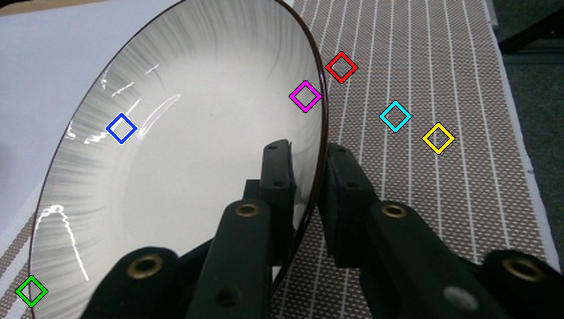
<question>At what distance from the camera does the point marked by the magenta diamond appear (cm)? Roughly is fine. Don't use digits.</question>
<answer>Eleven centimetres</answer>
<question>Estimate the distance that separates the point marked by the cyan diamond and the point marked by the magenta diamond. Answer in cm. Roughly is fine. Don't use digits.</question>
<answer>Eight centimetres</answer>
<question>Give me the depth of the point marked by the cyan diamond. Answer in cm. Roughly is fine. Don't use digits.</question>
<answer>Seventeen centimetres</answer>
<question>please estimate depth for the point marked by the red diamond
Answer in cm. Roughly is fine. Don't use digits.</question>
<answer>Twenty centimetres</answer>
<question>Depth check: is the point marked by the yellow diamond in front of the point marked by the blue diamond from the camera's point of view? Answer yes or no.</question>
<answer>Yes</answer>
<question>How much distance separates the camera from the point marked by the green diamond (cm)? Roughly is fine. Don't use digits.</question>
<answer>Thirteen centimetres</answer>
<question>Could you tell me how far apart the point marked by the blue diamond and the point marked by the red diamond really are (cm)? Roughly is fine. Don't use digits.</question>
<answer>Fifteen centimetres</answer>
